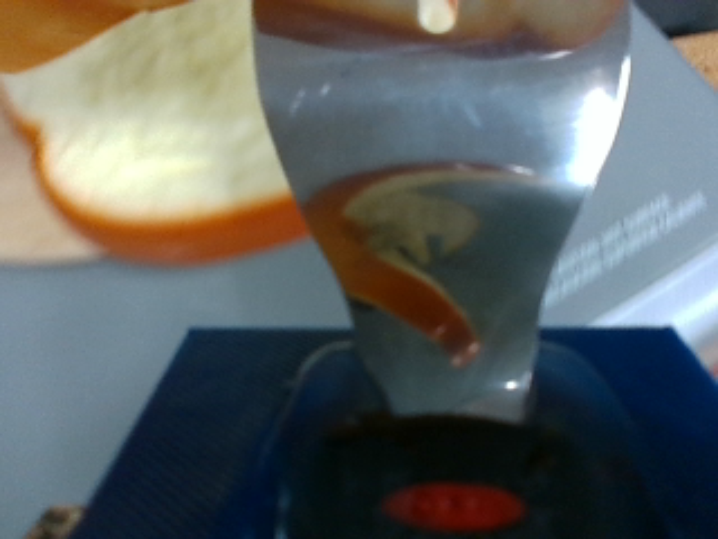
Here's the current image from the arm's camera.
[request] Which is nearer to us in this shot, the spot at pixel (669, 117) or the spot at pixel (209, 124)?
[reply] It looks like the spot at pixel (209, 124) is nearer.
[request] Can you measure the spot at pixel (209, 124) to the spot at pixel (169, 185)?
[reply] About 0.016m apart.
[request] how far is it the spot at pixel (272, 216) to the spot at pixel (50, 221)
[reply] I'd say 0.056m.
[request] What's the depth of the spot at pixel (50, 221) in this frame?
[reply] I'd say 0.163m.
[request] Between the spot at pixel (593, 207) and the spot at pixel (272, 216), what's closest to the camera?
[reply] The spot at pixel (272, 216) is closer.
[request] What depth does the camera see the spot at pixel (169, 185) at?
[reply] Approximately 0.146m.
